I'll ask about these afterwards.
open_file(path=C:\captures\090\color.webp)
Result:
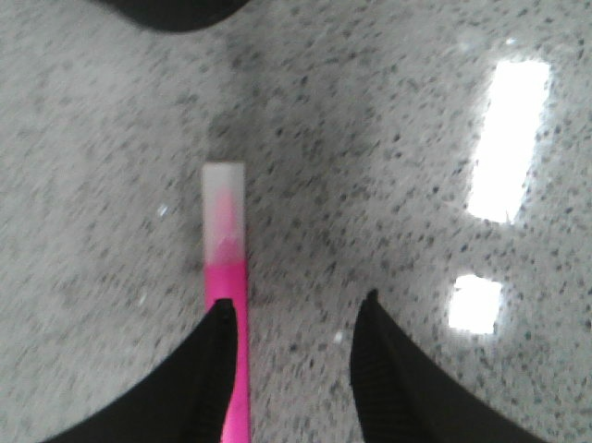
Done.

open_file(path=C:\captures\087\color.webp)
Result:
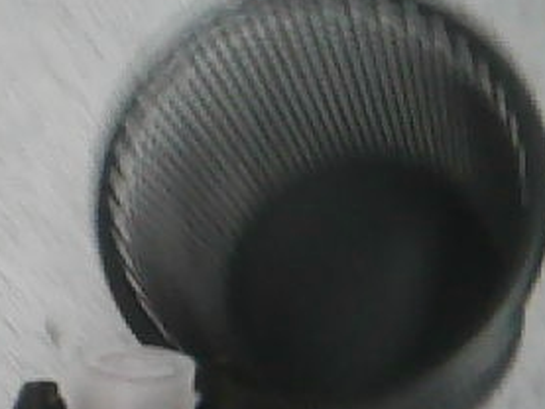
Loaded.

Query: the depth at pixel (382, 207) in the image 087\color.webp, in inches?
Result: 10.6in.
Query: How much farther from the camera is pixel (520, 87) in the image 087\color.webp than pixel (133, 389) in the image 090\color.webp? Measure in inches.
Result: 4.8in.
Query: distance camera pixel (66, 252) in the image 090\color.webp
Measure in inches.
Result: 7.3in.
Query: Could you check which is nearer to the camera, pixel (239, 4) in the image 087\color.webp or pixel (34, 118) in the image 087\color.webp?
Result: Pixel (239, 4) in the image 087\color.webp.
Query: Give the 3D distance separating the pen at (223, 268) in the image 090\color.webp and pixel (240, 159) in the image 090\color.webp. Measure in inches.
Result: 1.5in.
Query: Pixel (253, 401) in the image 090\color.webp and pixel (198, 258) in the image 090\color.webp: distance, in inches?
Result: 2.3in.
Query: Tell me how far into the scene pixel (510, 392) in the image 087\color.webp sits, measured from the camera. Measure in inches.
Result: 10.4in.
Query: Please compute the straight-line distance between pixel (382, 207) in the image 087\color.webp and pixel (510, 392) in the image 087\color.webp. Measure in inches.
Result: 2.3in.
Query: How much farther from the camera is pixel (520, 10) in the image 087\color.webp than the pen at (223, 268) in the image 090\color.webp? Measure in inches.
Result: 5.4in.
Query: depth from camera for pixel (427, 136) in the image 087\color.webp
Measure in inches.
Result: 9.2in.
